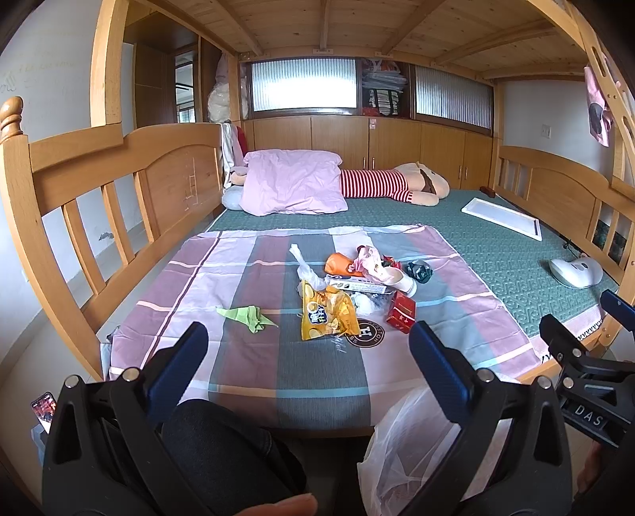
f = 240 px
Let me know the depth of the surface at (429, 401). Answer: about 28.6 centimeters
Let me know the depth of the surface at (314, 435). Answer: about 33.4 centimeters
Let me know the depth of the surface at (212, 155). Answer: about 108.6 centimeters
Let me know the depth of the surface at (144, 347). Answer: about 41.3 centimeters
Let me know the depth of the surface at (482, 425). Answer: about 4.3 centimeters
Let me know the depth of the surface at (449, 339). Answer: about 42.2 centimeters
